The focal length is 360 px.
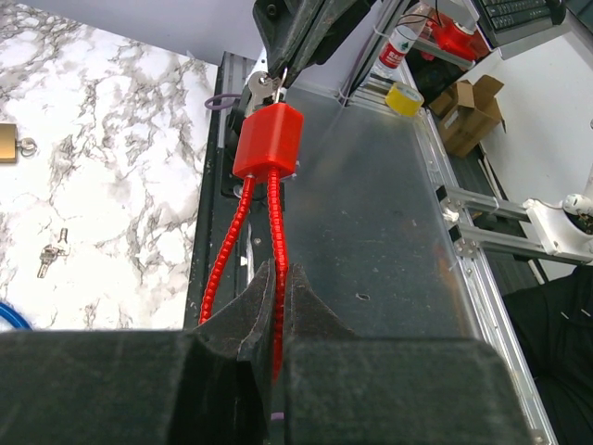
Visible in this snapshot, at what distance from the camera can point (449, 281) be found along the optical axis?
70.6 centimetres

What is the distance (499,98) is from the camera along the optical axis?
2537 millimetres

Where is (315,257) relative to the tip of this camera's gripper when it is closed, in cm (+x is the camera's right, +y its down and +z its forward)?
(3.4, 3.2, 46.5)

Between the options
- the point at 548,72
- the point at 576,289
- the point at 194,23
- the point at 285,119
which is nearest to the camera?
the point at 285,119

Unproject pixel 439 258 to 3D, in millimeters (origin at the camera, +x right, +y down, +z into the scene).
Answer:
(284, 63, 730)

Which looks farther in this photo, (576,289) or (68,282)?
(576,289)

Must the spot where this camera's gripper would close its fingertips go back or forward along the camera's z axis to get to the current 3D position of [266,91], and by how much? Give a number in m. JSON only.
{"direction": "forward", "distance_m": 0.050}

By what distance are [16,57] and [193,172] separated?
0.354 m

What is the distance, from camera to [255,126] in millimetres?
172

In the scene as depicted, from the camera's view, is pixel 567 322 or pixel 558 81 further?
pixel 558 81

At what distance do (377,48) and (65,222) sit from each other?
699 millimetres

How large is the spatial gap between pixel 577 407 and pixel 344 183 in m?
0.654

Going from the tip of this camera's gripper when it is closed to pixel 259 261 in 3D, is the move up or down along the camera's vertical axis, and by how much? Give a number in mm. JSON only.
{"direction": "down", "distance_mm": 35}

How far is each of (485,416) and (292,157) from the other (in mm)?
146

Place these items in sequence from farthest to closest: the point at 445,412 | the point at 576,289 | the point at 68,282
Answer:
the point at 576,289
the point at 68,282
the point at 445,412

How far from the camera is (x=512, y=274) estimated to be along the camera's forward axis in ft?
6.790

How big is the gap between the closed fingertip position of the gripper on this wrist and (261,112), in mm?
77

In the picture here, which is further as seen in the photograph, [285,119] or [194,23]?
[194,23]

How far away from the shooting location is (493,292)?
72.9cm

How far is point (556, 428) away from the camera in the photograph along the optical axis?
0.727 m

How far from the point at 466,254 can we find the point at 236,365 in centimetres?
80.1

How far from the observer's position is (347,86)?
877 mm

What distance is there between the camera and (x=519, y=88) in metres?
2.398

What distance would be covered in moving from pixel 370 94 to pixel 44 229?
814 millimetres

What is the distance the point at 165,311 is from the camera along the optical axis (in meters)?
0.475

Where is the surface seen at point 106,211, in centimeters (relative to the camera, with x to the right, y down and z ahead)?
(-27.7, -2.2, 51.8)

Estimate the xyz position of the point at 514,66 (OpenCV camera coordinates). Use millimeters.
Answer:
(1471, -1095, 2446)
